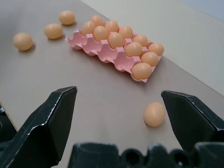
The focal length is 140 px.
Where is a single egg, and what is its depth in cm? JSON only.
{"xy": [154, 113], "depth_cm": 24.4}
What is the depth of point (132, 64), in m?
0.325
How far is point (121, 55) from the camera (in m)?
0.333
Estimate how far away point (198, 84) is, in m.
0.333
